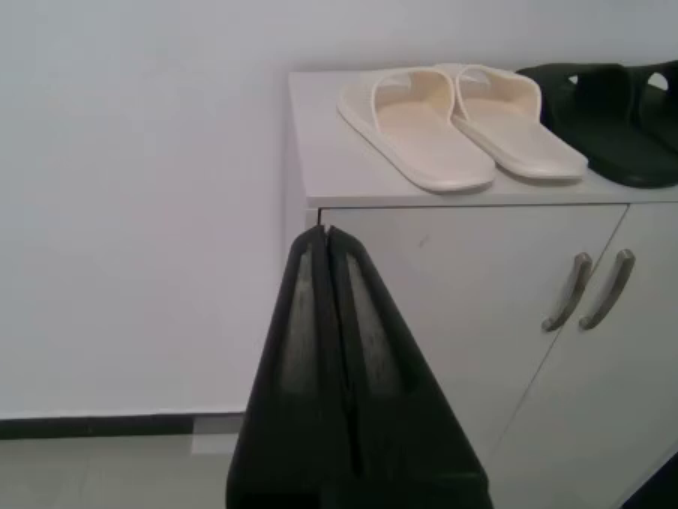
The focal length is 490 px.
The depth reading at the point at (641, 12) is 0.518 meters.
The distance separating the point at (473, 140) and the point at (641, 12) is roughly 0.308 meters.
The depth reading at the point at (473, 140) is 0.356 meters.
